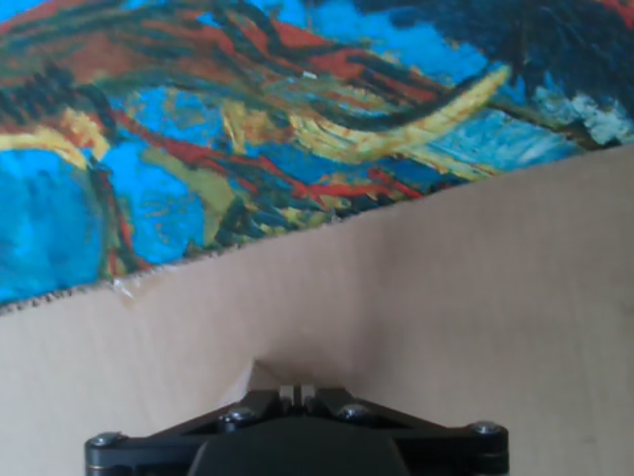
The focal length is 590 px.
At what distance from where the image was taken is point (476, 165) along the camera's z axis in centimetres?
29.3

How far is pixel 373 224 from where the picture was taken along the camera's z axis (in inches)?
11.55

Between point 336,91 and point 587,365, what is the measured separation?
18.7cm

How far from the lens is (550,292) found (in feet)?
0.984

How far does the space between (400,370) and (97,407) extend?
157mm

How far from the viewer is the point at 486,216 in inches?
11.55

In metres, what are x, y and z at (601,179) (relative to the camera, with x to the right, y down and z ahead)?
(0.137, -0.028, 0.291)

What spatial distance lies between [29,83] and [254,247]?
5.16 inches

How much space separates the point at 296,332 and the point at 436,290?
7.3cm

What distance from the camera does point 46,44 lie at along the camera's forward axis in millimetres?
278

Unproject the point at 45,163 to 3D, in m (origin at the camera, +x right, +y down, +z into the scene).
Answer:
(-0.132, -0.036, 0.288)

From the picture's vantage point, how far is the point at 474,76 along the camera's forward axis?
0.931 ft

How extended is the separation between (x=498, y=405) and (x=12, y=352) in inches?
9.81

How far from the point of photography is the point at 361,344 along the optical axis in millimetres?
303

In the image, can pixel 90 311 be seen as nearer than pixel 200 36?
No

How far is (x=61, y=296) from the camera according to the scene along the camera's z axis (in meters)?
0.299

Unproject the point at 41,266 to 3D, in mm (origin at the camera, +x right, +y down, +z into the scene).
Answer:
(-138, 14, 297)

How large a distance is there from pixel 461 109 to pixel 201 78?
125mm

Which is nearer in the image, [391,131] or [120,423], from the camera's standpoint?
[391,131]

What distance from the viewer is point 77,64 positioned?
0.918ft
